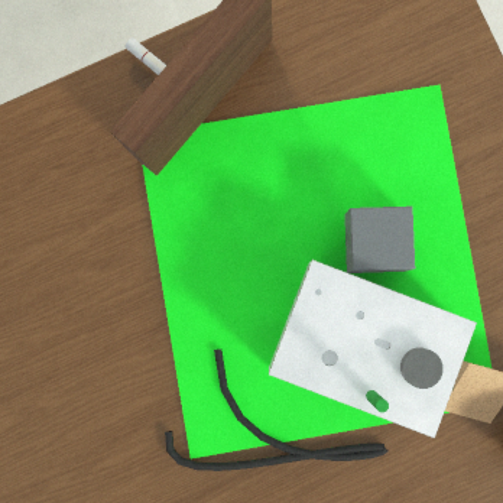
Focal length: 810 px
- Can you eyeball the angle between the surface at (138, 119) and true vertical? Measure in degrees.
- 90 deg
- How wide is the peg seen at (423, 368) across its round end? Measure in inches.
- 1.1 inches
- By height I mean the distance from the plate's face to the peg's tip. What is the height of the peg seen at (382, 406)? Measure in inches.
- 2.3 inches
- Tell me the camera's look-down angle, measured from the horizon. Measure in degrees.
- 86 deg
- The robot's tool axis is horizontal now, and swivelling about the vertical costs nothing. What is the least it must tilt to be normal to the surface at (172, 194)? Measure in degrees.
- 90 deg
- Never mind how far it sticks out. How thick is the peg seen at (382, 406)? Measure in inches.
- 0.3 inches
